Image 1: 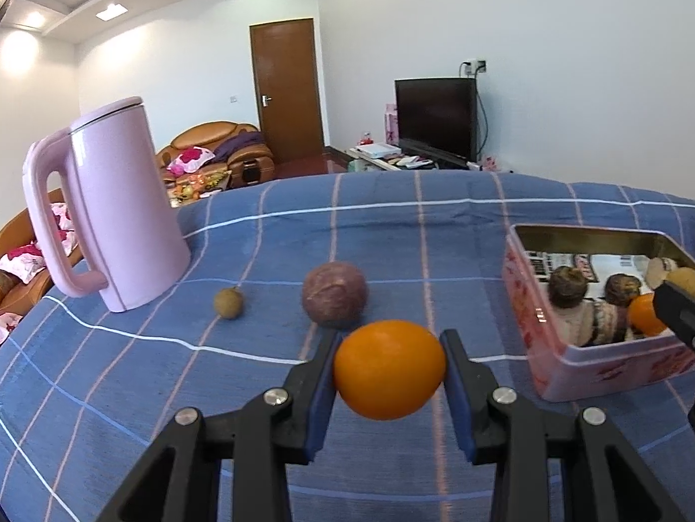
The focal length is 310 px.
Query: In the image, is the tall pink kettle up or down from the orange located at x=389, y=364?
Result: up
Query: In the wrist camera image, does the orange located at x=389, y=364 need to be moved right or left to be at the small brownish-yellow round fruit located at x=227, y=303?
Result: left
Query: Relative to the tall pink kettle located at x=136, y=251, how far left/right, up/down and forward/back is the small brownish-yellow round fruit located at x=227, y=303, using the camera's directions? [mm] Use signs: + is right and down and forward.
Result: [132, 45, -13]
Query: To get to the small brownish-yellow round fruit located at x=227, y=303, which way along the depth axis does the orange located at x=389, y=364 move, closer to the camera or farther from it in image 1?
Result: farther
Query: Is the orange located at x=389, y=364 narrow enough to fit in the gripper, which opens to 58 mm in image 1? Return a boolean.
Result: True
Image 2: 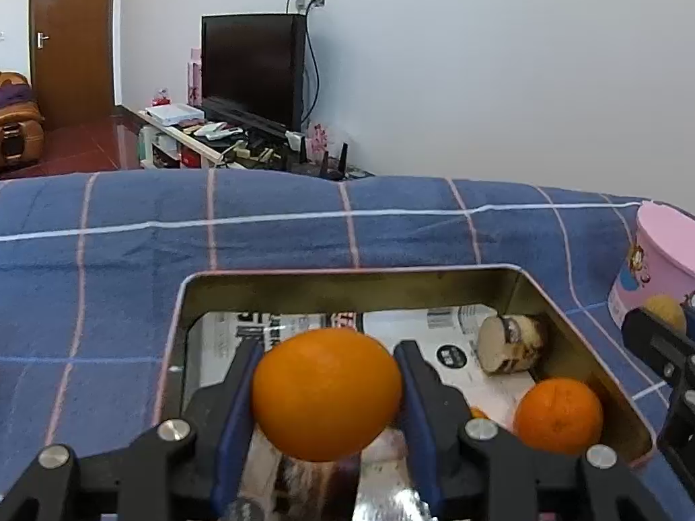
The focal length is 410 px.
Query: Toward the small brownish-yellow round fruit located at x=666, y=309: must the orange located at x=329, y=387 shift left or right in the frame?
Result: right
